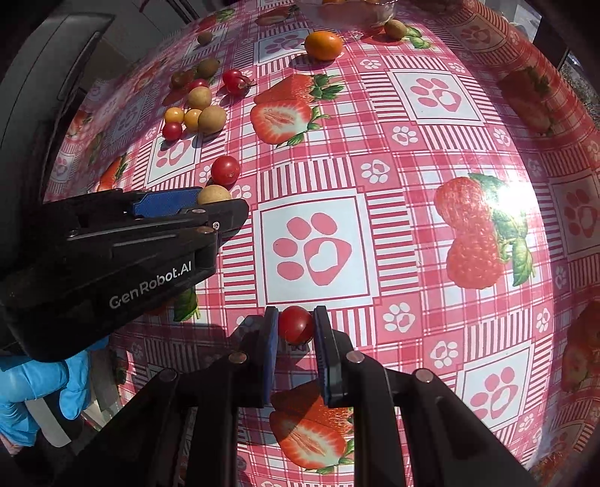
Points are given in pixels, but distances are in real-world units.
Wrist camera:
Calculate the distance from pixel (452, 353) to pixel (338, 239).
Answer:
I'd say 10.7 cm.
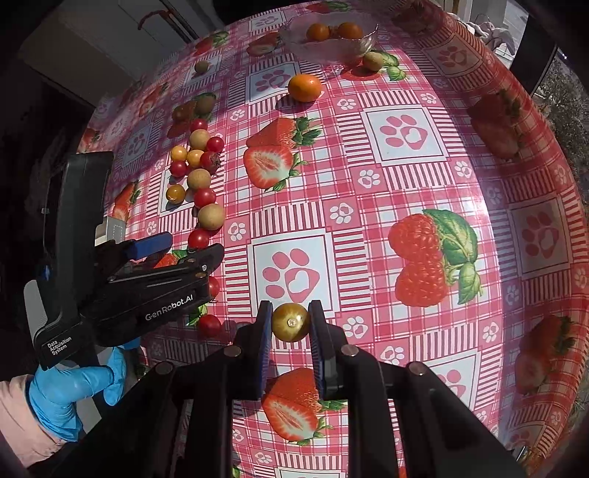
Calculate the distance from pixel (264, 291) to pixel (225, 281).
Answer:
I'd say 4.3 cm.
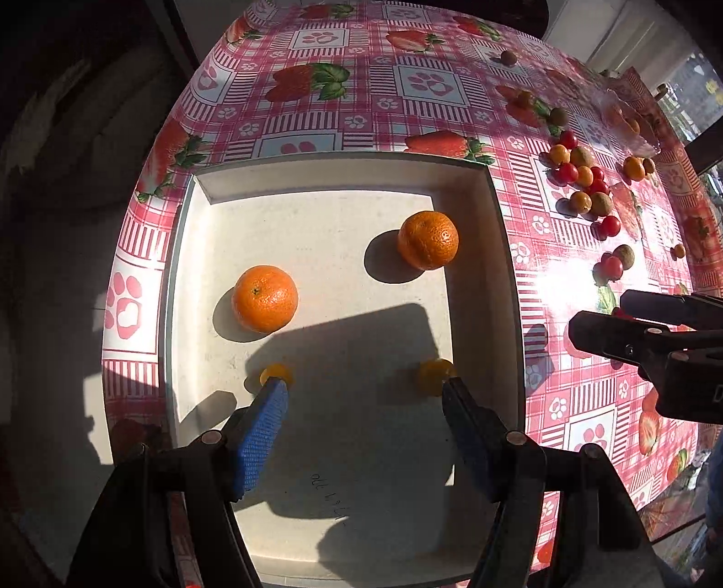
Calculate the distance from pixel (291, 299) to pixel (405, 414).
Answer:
I'd say 10.0 cm.
